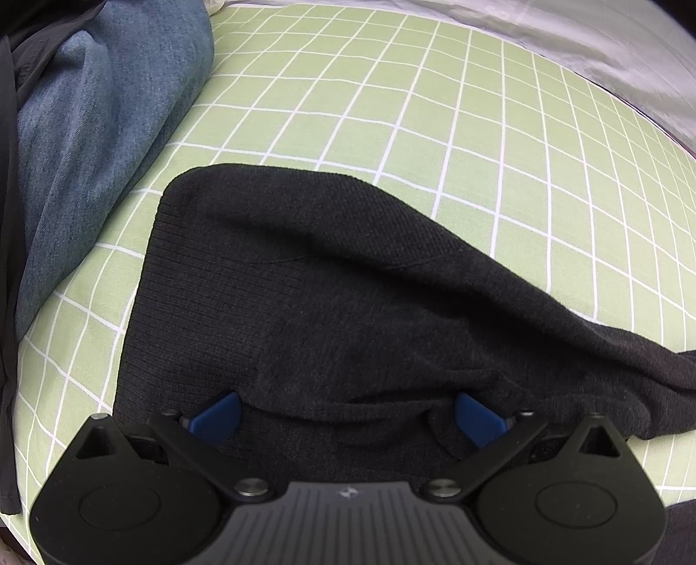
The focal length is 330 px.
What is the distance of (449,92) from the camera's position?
0.21m

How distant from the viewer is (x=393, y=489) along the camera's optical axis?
2.43 inches

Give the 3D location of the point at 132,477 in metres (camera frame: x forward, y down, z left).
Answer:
(0.058, 0.035, 0.048)

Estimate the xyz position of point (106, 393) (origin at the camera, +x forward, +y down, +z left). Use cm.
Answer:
(18.6, 5.0, 16.4)

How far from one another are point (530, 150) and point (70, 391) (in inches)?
15.63

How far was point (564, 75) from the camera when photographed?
0.800ft

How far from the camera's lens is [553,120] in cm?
21.4

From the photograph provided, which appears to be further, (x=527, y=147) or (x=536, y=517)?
(x=527, y=147)

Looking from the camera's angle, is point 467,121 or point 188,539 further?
point 467,121

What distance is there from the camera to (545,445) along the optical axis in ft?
0.26

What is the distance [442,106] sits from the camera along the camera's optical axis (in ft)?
0.68

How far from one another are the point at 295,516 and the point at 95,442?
0.07m

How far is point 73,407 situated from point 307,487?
236 millimetres

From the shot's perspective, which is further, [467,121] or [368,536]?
[467,121]

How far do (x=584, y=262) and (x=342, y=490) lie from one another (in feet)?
0.68

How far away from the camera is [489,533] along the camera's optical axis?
46 millimetres

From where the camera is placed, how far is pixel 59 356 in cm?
19.5

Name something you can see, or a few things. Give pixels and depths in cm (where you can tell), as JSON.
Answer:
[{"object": "black knit sweater", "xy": [348, 283]}, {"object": "green checked sheet", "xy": [435, 109], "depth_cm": 20.7}, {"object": "dark garment", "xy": [9, 217]}]
